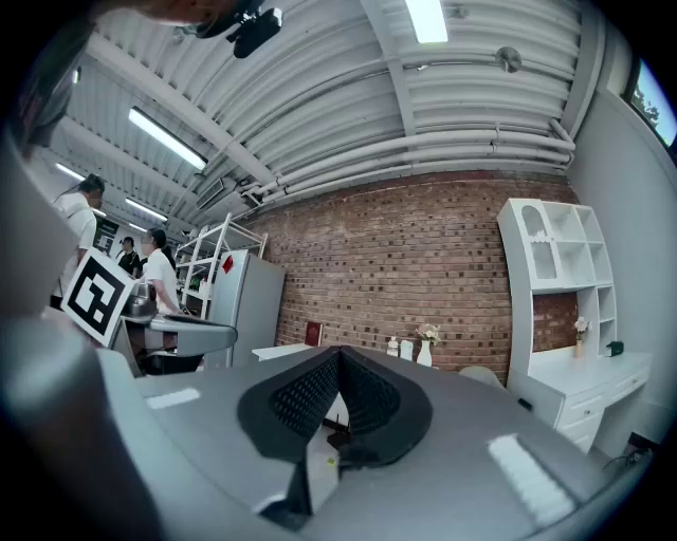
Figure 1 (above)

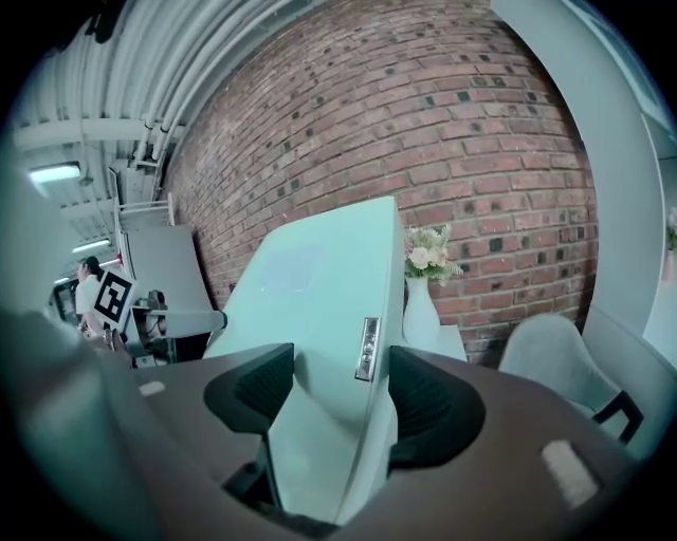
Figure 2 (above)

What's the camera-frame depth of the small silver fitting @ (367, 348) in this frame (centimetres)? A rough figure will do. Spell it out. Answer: eight centimetres
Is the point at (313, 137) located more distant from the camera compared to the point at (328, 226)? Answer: yep
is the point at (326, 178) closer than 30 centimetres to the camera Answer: nope
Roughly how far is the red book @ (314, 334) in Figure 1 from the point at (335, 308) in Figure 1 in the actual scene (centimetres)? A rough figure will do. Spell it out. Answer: thirty-two centimetres
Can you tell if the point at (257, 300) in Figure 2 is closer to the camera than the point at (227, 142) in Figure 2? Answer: yep
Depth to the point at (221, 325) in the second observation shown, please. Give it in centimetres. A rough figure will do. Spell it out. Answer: fifteen centimetres
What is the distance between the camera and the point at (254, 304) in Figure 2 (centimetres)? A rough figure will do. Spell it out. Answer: fourteen centimetres
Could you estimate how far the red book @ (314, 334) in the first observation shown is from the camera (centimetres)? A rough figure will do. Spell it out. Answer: one hundred forty centimetres
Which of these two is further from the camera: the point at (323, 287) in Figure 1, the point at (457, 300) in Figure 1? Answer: the point at (323, 287) in Figure 1
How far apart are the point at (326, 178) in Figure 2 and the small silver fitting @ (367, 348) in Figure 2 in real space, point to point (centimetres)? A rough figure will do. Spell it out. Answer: fifty-six centimetres
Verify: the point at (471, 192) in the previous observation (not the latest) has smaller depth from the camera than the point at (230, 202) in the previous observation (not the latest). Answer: yep
